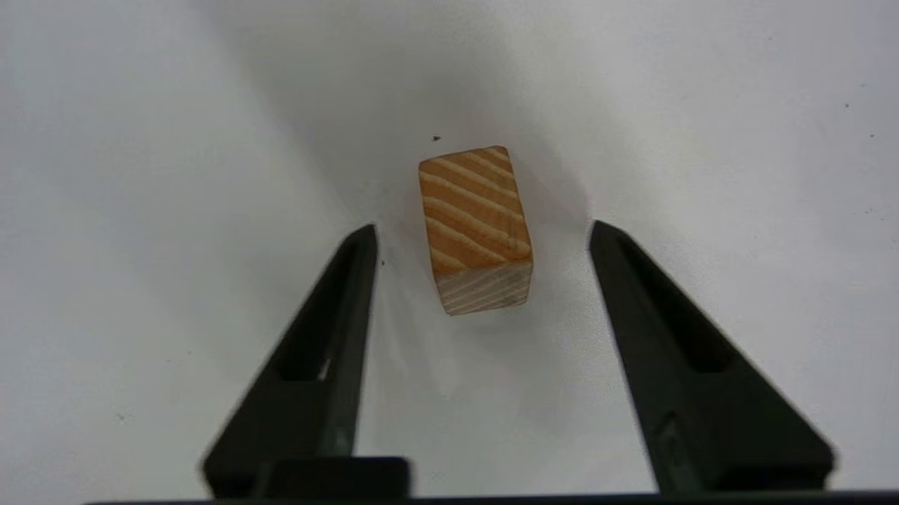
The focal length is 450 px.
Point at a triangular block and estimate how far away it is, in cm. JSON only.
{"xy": [475, 229], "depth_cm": 11.4}
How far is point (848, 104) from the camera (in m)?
0.126
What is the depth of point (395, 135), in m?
0.122
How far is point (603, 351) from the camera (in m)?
0.148
